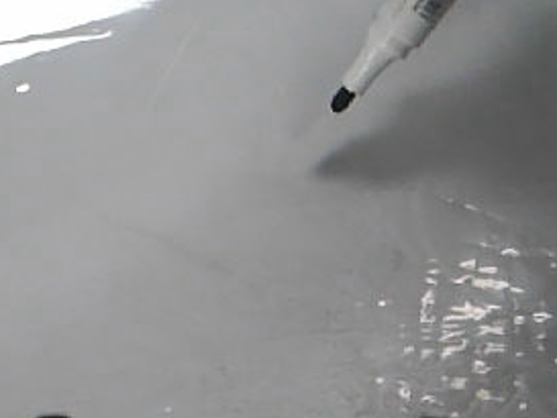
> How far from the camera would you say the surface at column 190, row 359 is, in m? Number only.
0.250
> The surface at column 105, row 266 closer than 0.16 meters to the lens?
No
